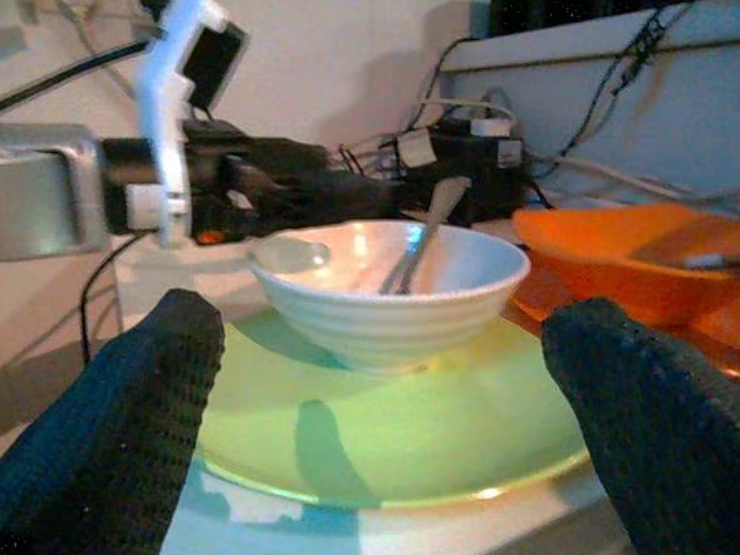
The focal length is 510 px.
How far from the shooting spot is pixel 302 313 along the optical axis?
0.242m

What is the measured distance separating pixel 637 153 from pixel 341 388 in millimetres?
455

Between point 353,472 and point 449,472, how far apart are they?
39mm

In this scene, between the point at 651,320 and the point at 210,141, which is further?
the point at 651,320

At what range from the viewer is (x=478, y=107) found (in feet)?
2.428

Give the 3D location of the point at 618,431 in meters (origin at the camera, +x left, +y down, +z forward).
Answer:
(-0.039, 0.024, 0.079)

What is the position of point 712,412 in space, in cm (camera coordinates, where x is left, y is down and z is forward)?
(-4.3, 1.7, 6.2)

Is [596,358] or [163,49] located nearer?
[596,358]

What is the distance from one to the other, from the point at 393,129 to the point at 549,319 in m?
0.745

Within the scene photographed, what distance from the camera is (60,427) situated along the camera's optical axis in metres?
0.059

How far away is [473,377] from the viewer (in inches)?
10.59

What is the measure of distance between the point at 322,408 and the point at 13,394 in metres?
0.667

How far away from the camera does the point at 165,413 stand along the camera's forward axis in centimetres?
7.3

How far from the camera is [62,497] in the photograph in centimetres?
5.3

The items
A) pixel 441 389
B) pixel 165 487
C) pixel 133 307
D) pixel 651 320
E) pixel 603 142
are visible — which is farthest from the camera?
pixel 603 142

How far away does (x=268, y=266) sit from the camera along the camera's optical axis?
0.283m

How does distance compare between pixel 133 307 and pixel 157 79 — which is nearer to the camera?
pixel 157 79

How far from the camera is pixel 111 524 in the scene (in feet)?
0.200

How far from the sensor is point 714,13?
0.450 m

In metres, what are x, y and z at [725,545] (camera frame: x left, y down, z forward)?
(-0.042, 0.032, 0.059)

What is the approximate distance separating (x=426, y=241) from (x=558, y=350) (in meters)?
0.230

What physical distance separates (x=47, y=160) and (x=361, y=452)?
18.0cm

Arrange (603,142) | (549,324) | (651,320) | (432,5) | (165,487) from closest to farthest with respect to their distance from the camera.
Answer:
(165,487)
(549,324)
(651,320)
(603,142)
(432,5)
